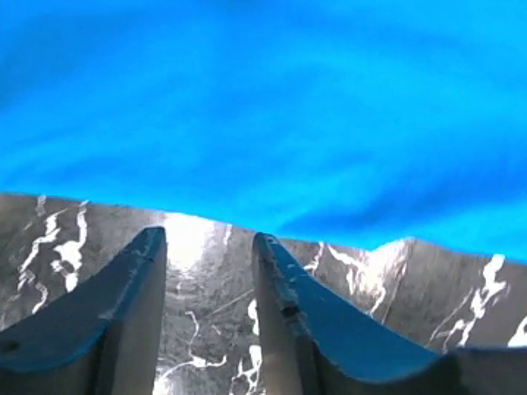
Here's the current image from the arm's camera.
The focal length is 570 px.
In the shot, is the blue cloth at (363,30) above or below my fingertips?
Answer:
above
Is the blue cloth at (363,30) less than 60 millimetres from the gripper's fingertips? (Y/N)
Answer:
N
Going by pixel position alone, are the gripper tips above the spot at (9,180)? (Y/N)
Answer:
N
